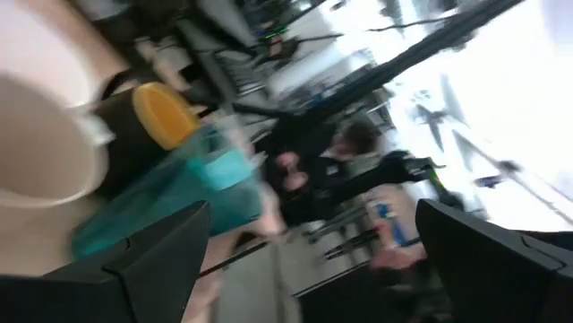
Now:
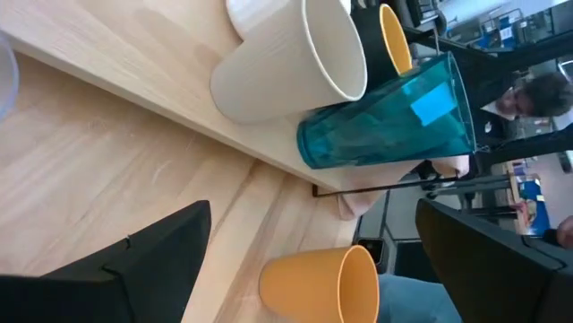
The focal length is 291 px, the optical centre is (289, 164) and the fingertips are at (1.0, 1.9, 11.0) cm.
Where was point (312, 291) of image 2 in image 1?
out of view
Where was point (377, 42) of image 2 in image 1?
[138, 124]
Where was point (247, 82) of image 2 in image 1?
out of view
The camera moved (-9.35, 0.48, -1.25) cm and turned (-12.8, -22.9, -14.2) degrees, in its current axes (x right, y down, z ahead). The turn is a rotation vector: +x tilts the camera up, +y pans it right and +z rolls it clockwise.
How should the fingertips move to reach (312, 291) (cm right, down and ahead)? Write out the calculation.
Same point in image 1: out of view, so can't triangulate
Estimated depth ~ 24.9 cm
Right of the camera = (x - centre x) * depth / focal length = (312 - 289) * 24.9 / 291 = 2.0 cm
Down from the camera = (y - centre y) * depth / focal length = (291 - 164) * 24.9 / 291 = 10.9 cm
From the fingertips = (right, down, depth) - fingertips = (2.0, 10.9, 24.9) - (1.0, 1.9, 11.0) = (1.0, 9.0, 13.9) cm
Would the fingertips close on that exact spot? no
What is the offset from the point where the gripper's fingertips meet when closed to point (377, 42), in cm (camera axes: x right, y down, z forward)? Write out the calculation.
Same point in image 1: (138, 124)
Lens distortion: small
Without the rotation = (138, 124) rotated by (12.8, 22.9, 14.2) degrees = (281, 41)
Disparity in x = 281 - 377 = -96 px
Pixels from centre = 281 - 289 = -8 px
Depth = (focal length * move right - pixels from centre * move ahead) / disparity = (291 * (-9.35) - (-8) * (-1.25)) / (-96) = (-2720.85 - 10) / (-96) = -2730.85 / (-96) = 28.4 cm
Right of the camera = (x - centre x) * depth / focal length = (377 - 289) * 28.4 / 291 = 8.6 cm
Down from the camera = (y - centre y) * depth / focal length = (42 - 164) * 28.4 / 291 = -11.9 cm
From the fingertips = (right, down, depth) - fingertips = (8.6, -11.9, 28.4) - (1.0, 1.9, 11.0) = (7.6, -13.8, 17.4) cm
Would the fingertips close on that exact spot? no
